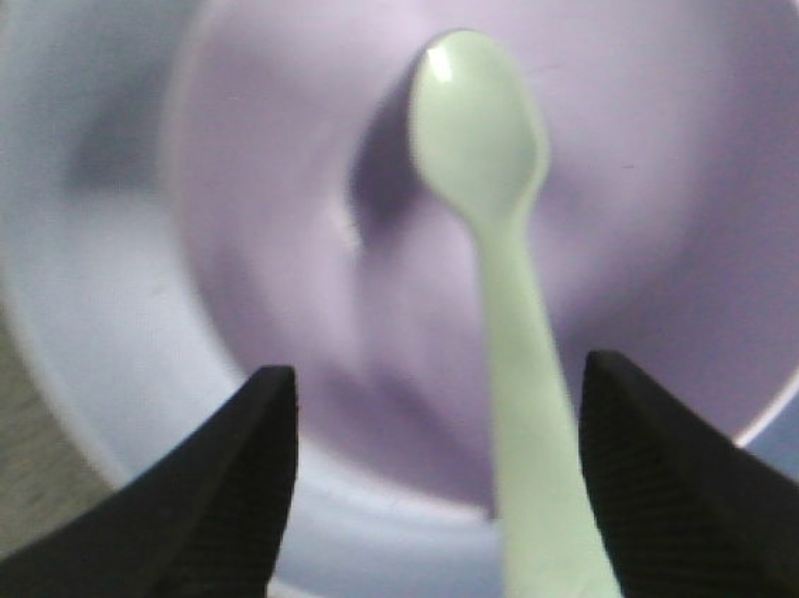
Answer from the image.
To aim the arm at the bowl, jog it 45 millimeters to the left and 22 millimeters up.
Seen from the wrist camera, the mint-green spoon is offset from the fingertips by 10 millimeters to the right.
For pointing at the mint-green spoon, the required shift in the wrist image is up.
